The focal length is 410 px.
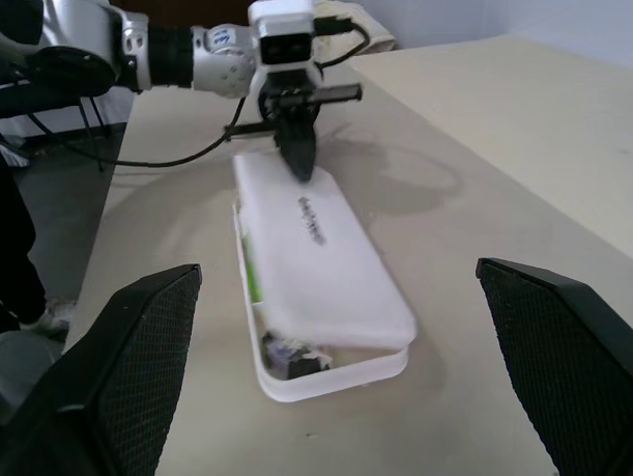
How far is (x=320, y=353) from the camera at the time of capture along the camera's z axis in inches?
8.71

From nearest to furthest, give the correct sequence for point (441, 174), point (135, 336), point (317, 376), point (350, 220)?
point (135, 336) < point (317, 376) < point (350, 220) < point (441, 174)

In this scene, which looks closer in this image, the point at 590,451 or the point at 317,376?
the point at 590,451

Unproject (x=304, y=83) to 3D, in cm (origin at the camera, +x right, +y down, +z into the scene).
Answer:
(-1.1, -13.1, 34.6)

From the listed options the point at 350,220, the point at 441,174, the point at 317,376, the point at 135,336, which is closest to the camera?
the point at 135,336

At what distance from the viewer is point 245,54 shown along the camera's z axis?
37.2 centimetres

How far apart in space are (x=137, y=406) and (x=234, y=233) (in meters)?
0.282

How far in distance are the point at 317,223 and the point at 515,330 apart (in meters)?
0.214

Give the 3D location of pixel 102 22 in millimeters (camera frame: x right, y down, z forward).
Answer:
(-179, -180, 333)

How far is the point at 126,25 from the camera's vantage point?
0.348 m

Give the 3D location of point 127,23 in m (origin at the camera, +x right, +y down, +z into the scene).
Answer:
(-0.164, -0.187, 0.349)

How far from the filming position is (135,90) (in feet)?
1.245

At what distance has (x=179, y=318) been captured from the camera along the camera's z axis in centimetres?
8.6

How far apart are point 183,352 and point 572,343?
0.075 meters

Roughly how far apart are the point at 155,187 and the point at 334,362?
0.925 ft

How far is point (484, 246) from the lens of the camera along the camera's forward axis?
315 millimetres

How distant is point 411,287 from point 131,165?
327mm

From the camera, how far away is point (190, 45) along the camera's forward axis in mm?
367

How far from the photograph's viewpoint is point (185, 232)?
13.69 inches

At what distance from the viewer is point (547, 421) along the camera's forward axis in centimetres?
7.4

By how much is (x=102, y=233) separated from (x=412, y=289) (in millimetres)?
266

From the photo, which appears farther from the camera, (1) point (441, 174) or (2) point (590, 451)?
(1) point (441, 174)

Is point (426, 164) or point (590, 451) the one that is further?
point (426, 164)
